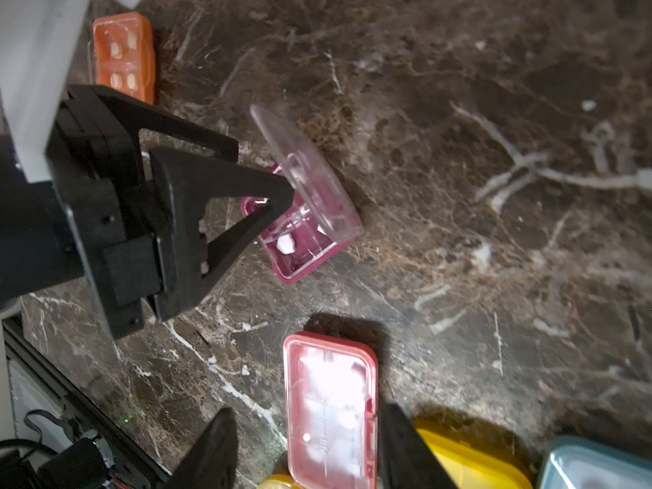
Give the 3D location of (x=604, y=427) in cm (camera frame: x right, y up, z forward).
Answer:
(14.0, -8.7, 16.0)

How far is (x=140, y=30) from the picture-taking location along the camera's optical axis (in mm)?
228

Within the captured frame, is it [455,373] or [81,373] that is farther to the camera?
[81,373]

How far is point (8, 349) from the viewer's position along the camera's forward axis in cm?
49.8

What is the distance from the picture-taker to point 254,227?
6.13 inches

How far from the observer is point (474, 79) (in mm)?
159

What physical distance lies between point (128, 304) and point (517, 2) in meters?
0.211

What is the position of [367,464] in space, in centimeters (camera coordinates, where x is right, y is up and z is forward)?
(2.6, -13.7, 20.0)

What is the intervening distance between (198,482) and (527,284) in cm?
16.9

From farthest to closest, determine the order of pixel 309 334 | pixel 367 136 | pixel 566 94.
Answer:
pixel 309 334, pixel 367 136, pixel 566 94

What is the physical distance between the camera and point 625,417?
0.511 feet

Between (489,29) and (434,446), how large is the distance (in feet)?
0.692

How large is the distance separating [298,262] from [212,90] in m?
0.140

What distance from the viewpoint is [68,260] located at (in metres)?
0.107

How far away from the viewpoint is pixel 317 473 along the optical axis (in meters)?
0.219

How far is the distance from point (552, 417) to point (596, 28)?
177mm

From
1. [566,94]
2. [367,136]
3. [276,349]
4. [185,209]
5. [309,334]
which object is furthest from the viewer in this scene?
[276,349]

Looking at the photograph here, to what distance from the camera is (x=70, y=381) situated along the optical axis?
41.9 centimetres

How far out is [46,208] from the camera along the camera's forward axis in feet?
0.325

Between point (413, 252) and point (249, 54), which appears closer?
point (413, 252)

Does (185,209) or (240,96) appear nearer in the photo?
(185,209)

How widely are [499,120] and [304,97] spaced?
113 mm

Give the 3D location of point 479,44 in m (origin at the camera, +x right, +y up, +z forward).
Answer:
(0.075, 0.092, 0.156)
